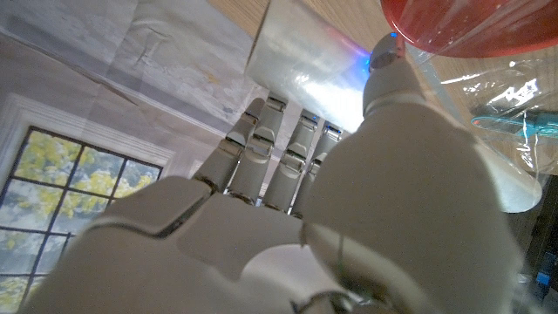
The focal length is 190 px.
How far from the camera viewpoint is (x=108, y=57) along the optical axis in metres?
0.296

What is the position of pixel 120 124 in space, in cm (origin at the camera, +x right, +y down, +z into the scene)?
(-26.1, -5.9, 31.2)

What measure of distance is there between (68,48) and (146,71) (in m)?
0.089

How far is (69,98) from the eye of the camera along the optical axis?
27.9 centimetres

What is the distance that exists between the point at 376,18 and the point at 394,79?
0.813 ft

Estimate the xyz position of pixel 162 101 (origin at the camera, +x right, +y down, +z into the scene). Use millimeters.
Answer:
(-210, -100, 338)

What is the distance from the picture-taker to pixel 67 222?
0.979 feet

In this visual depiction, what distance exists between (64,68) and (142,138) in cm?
12.2

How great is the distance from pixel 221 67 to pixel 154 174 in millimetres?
227

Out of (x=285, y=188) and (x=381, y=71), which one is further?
(x=285, y=188)

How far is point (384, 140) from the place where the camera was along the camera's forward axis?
60 mm

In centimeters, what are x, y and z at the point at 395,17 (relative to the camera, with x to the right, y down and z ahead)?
(11.0, -13.2, 18.9)

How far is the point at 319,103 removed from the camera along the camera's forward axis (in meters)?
0.123

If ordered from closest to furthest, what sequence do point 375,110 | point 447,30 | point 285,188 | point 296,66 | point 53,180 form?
point 375,110 < point 296,66 < point 285,188 < point 447,30 < point 53,180

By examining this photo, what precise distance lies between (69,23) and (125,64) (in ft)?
0.229

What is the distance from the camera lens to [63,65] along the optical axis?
0.272m

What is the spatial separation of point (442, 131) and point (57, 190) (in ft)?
1.467

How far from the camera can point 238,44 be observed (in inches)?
15.83

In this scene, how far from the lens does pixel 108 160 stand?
0.310 meters

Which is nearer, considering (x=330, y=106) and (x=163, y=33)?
(x=330, y=106)

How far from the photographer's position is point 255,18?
35.4 cm

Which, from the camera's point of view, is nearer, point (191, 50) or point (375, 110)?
point (375, 110)

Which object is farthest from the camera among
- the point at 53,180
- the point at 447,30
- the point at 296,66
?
the point at 53,180
